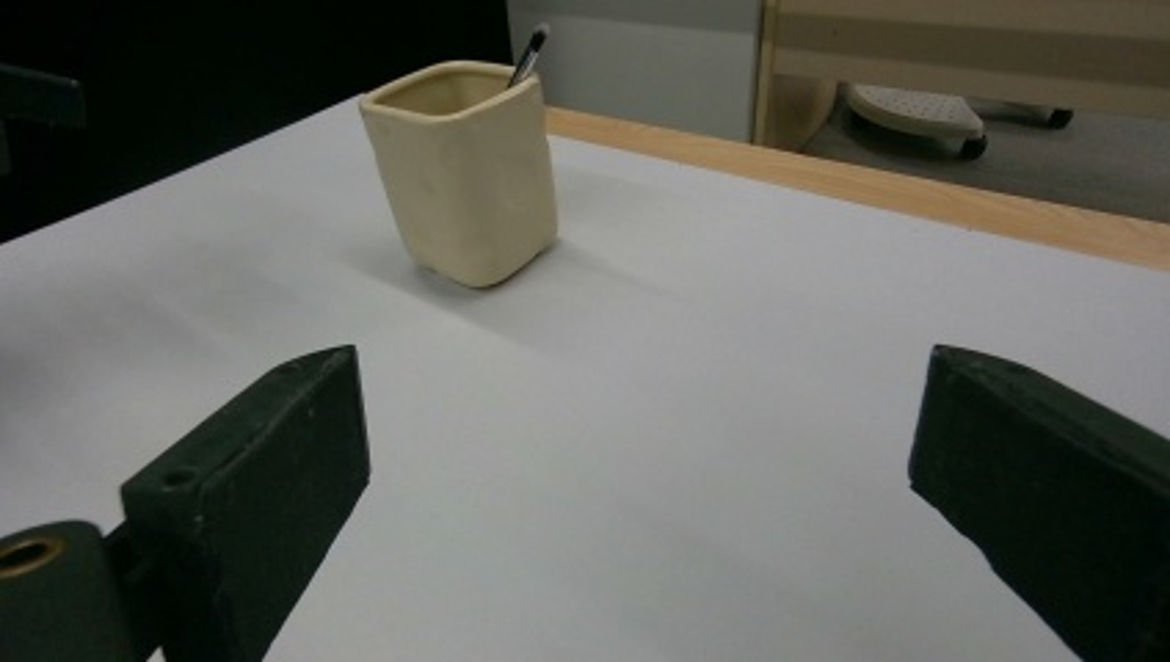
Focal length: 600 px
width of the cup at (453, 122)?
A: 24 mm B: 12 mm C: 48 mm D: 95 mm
D
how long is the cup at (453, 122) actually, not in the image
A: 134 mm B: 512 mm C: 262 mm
A
